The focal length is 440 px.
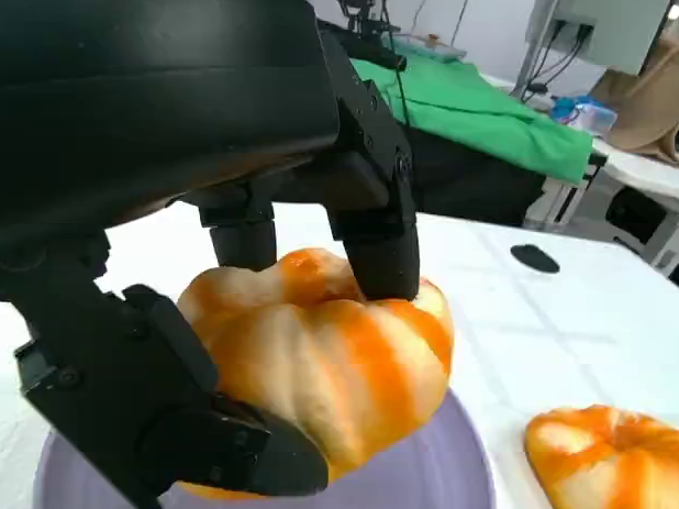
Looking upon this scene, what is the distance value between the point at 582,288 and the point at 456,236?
0.493ft

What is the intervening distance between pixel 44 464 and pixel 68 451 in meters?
0.01

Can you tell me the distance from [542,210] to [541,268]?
0.960ft

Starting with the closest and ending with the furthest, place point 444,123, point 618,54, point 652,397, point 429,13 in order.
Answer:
point 652,397 → point 444,123 → point 618,54 → point 429,13

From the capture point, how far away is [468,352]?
0.33 meters

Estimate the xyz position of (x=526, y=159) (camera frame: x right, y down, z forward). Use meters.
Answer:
(0.299, -0.151, 0.685)

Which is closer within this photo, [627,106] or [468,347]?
[468,347]

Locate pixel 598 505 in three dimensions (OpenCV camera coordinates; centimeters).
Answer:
(12.9, 12.6, 21.0)

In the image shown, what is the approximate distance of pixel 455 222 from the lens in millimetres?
551

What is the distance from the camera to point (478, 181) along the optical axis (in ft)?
2.33

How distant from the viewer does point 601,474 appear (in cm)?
21.5

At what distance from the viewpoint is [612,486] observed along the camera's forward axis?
8.25 inches

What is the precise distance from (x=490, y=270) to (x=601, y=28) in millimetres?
878

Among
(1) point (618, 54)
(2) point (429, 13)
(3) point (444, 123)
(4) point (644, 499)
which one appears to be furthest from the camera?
(2) point (429, 13)

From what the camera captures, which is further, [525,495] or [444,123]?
[444,123]

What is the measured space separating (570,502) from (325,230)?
0.31 m

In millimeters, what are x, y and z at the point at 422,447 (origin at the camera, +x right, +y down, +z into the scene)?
(46, 108, 238)

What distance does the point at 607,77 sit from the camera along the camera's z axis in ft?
3.49

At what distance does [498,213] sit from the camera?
74.2 centimetres

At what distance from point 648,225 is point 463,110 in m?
0.90

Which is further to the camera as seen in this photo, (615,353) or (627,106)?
(627,106)

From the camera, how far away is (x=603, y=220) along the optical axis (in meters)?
1.43

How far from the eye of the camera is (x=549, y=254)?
53.7cm
